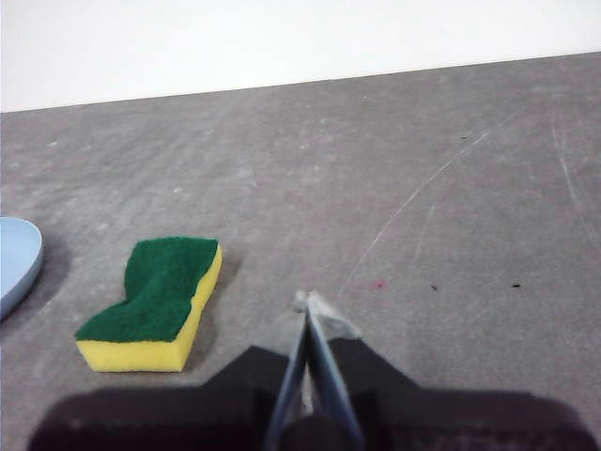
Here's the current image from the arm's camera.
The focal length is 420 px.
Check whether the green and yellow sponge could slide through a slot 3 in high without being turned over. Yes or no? yes
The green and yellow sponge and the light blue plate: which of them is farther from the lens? light blue plate
